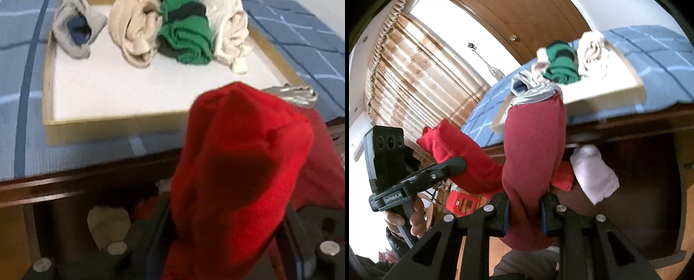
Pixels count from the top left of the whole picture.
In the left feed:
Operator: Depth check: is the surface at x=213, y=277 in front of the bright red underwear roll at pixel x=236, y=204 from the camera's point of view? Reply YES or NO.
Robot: NO
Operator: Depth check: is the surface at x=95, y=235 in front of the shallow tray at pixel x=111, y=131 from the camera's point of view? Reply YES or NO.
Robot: NO
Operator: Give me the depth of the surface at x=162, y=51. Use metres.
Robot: Approximately 0.329 m.
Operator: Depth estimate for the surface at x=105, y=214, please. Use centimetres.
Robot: 30.7 cm, roughly.
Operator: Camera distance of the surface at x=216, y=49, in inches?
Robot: Close to 13.2 in.
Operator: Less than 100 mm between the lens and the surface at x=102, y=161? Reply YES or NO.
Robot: NO
